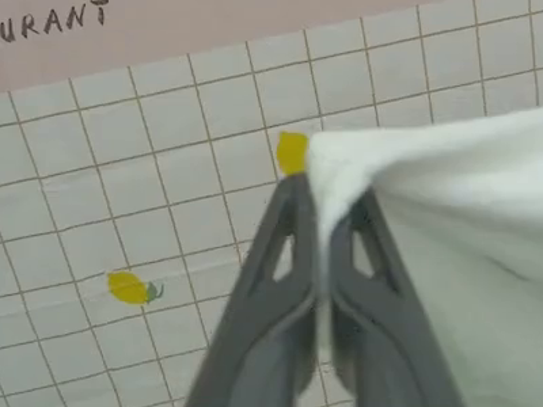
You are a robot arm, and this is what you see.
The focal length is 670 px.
Query: Could you estimate how far point [254, 360] is from the camera in cm?
Result: 7.3 cm
Query: What's the camera depth reading for point [523, 33] in cm?
Result: 56.4 cm
Query: Estimate the camera's range to point [181, 190]. Answer in cm.
Result: 58.7 cm
Query: How far is point [23, 274] located from point [523, 33] in cm?
Result: 49.2 cm
Query: point [23, 274] further than 30 cm from cam
(yes/no)
Result: yes
Query: I want to know how far point [166, 327] is from the camera. Answer in cm.
Result: 63.8 cm
Query: I want to know how far point [464, 80] is from the camera. Answer in cm.
Result: 57.5 cm
